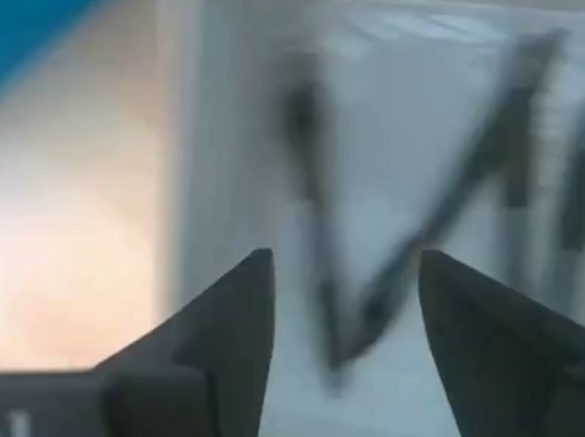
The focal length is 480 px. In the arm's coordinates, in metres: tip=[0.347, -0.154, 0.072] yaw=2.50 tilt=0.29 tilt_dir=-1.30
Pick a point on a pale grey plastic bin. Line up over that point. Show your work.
Pale grey plastic bin: pixel (407, 13)
Going straight down, the gripper lands at: (380, 209)
Error right in the image ≈ 0.008 m
Error up in the image ≈ 0.073 m
Image right, in the arm's axes = (cos(yaw), sin(yaw)) = (cos(2.50), sin(2.50)) = (-0.801, 0.598)
Image up, in the arm's axes = (-sin(yaw), cos(yaw)) = (-0.598, -0.801)
Move = error right * image right + error up * image up = 0.008 * (-0.801, 0.598) + 0.073 * (-0.598, -0.801) = (-0.050, -0.054) m
New position = tip + move = (0.347, -0.154) + (-0.050, -0.054) = (0.297, -0.208) m
Length of the move = sqrt((-0.050)^2 + (-0.054)^2) = 0.074 m
Already lined up (within 0.02 m)? 0.074 >= 0.02, so no
